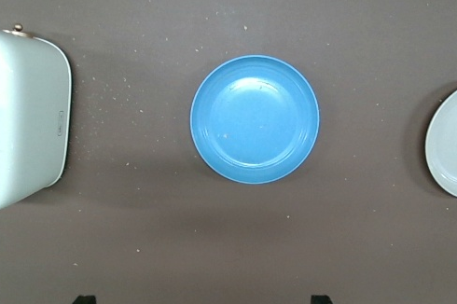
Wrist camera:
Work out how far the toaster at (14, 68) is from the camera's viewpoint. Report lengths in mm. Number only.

413

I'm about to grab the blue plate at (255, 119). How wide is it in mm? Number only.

198

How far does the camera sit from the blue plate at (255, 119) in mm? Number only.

574

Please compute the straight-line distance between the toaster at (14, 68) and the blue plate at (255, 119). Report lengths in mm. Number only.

333

